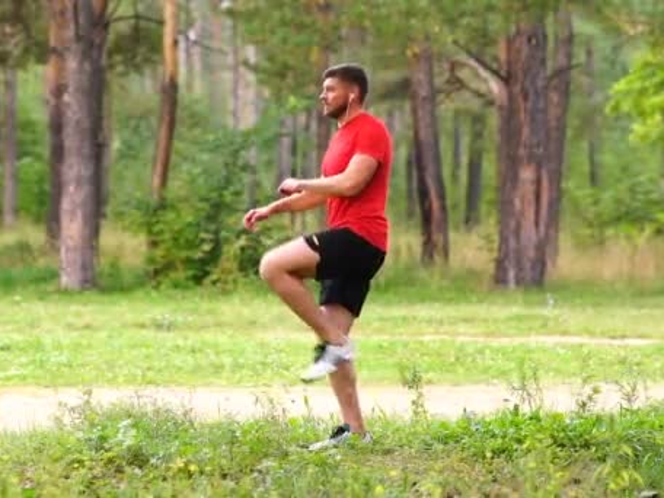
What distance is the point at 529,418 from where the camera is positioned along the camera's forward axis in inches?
582

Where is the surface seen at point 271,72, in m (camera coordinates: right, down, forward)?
(-1.20, -3.51, 53.35)

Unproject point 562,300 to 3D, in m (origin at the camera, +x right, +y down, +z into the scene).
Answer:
(3.55, 0.79, 41.37)

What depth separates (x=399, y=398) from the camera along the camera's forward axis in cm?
2122

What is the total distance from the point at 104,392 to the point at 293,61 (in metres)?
31.0

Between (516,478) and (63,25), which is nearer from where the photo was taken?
(516,478)

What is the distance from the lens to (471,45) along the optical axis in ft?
152

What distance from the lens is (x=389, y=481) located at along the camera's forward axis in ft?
41.6

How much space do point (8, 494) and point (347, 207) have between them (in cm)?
303

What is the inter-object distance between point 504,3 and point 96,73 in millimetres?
13446

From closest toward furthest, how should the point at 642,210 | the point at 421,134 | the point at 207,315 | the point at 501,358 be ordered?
the point at 501,358
the point at 207,315
the point at 421,134
the point at 642,210

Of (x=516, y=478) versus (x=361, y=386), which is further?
(x=361, y=386)

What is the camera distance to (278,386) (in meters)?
22.5

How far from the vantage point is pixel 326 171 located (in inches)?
560

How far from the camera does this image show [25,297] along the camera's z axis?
41308 millimetres

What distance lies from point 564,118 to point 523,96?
11.3m

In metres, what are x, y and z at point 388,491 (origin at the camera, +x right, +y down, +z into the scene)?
(0.25, 1.09, 12.13)

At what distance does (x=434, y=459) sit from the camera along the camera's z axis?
45.2ft

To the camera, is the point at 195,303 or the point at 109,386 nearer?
the point at 109,386

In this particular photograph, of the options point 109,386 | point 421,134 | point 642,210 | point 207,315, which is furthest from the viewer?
point 642,210

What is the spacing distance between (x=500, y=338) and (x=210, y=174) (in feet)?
46.8

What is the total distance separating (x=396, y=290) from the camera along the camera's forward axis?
1724 inches

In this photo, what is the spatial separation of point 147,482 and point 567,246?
153 feet
